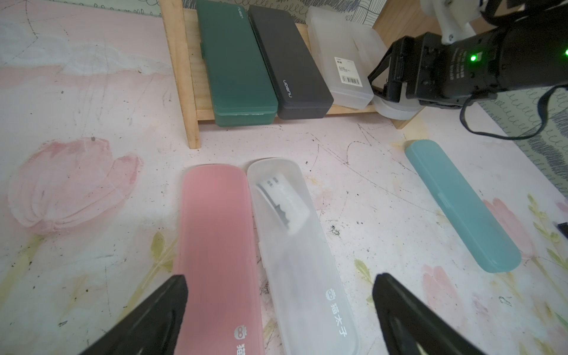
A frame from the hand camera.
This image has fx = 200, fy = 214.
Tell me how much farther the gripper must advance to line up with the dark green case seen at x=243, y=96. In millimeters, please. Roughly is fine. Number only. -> 159
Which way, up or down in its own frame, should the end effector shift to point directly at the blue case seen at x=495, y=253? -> down
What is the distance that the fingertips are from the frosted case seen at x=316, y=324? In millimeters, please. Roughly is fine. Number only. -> 149
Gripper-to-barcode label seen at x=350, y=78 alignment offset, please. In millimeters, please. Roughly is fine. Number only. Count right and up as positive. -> 97, 73
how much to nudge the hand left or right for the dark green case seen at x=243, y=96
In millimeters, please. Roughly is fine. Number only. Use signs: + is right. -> -39
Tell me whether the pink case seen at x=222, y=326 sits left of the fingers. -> Yes
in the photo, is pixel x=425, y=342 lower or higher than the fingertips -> Lower
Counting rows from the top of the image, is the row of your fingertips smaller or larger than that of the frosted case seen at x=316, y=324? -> Smaller
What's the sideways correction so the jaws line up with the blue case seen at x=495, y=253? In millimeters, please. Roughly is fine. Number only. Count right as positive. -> 309
